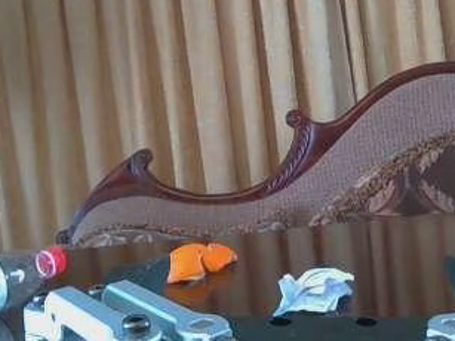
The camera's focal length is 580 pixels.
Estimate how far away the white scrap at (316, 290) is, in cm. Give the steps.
Physical size ≈ 6.9 cm
Edge pixels: (280, 293), (353, 288)
Apparent size = √((353 − 280)² + (293 − 288)²) = 73 px
Depth = focal length × physical size ÷ apparent size = 580 × 6.9 ÷ 73 = 54.8 cm
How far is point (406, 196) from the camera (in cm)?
171.3
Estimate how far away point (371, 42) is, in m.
2.545
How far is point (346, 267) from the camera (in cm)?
61.7
